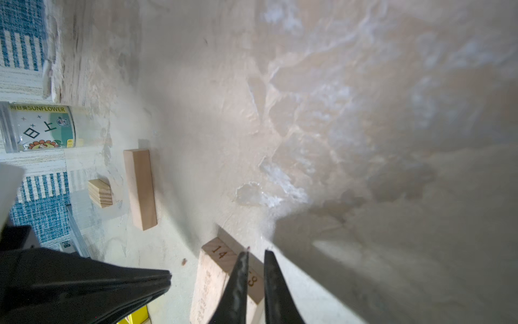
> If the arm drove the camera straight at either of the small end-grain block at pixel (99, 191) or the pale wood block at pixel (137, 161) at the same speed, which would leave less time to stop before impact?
the pale wood block
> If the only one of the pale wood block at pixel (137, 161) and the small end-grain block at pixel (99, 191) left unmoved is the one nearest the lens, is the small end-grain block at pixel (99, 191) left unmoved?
no
